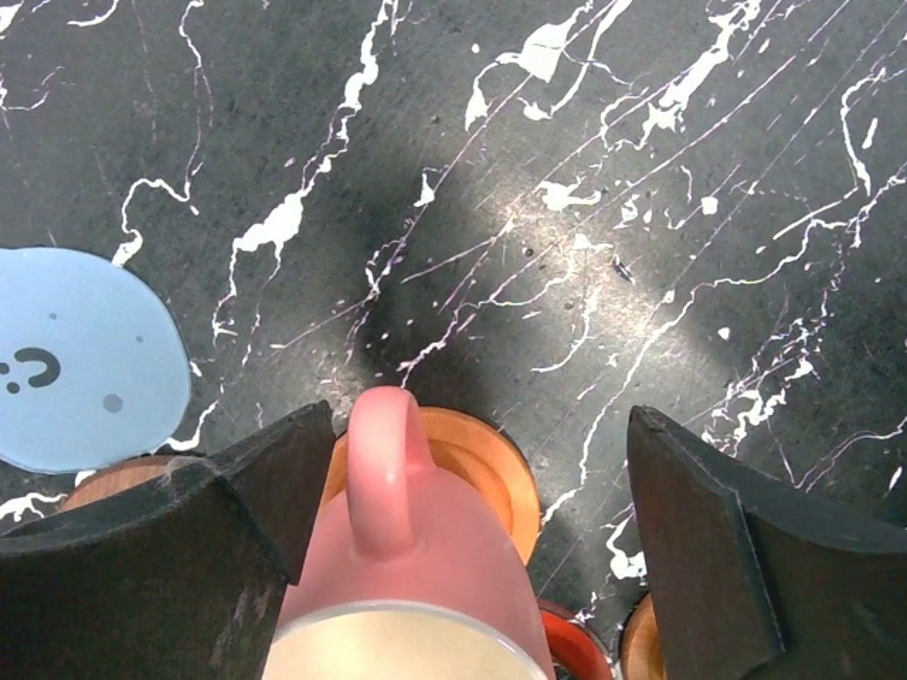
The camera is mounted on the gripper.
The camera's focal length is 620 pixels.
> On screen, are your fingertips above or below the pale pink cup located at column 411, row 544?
above
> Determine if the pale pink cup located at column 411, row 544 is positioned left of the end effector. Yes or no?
yes
